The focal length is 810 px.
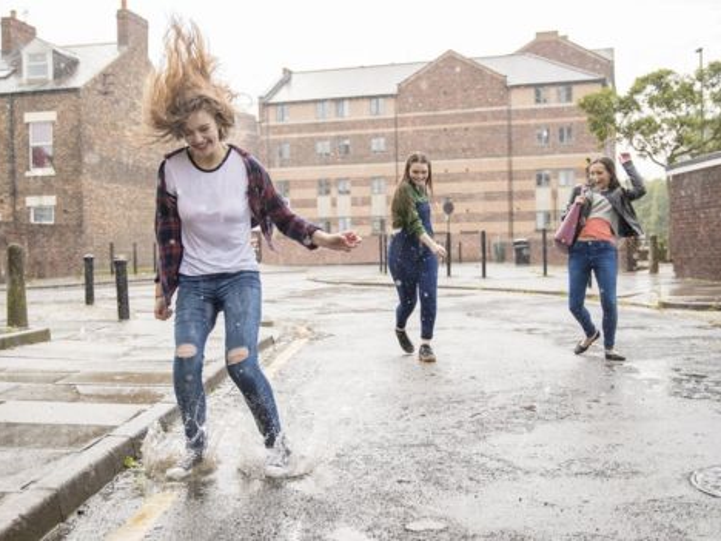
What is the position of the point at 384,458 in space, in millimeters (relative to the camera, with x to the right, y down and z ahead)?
(120, 940, 4041)

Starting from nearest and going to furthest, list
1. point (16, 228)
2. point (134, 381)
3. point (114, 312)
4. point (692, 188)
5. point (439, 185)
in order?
point (134, 381) → point (114, 312) → point (692, 188) → point (16, 228) → point (439, 185)

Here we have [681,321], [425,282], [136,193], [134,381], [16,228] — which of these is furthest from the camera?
[136,193]

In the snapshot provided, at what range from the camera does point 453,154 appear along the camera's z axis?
54389 millimetres

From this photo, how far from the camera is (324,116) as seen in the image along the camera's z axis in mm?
57278

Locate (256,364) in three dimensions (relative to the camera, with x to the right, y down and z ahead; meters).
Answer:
(-0.50, 0.45, 3.88)

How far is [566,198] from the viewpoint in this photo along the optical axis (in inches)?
2072

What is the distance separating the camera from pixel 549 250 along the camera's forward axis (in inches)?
1586

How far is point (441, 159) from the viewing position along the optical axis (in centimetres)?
5456

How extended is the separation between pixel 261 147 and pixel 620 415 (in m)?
56.2

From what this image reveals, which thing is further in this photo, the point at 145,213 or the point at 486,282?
the point at 145,213

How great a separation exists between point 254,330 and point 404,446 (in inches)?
41.6

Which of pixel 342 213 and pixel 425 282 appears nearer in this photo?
pixel 425 282

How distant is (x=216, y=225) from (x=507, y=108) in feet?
168

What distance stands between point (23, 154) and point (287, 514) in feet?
110

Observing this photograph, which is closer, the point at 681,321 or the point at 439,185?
the point at 681,321

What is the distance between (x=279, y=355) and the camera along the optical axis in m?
7.99

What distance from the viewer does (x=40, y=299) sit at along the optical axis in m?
16.1

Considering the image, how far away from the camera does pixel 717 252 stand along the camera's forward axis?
17.2 meters

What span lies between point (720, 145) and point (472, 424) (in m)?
36.3

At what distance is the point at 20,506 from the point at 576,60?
62.5 metres

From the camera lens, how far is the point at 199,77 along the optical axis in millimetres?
3849

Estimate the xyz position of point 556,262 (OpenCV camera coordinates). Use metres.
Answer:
(9.56, -0.38, 39.14)
